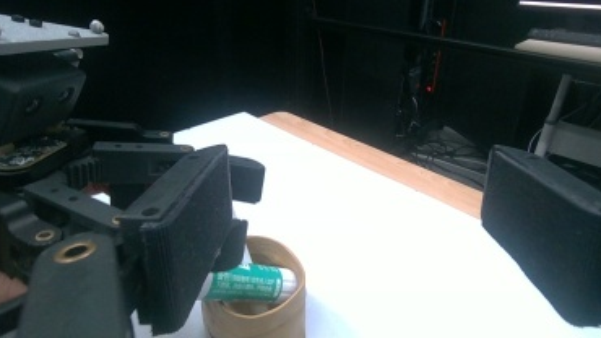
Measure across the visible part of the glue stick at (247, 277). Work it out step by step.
Real size ≈ 2.3 cm
Edges: (247, 299), (248, 263)
Size in pixels = √((248 − 247)² + (299 − 263)²) = 36 px
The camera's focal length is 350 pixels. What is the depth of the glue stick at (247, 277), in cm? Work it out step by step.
Distance from the camera = focal length × real size / size in pixels = 350 × 2.3 / 36 = 22.4 cm
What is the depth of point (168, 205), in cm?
6.7
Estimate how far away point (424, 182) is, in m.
0.545
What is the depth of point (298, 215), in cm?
43.5
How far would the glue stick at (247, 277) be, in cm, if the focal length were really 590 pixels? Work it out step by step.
Distance from the camera = focal length × real size / size in pixels = 590 × 2.3 / 36 = 37.7 cm
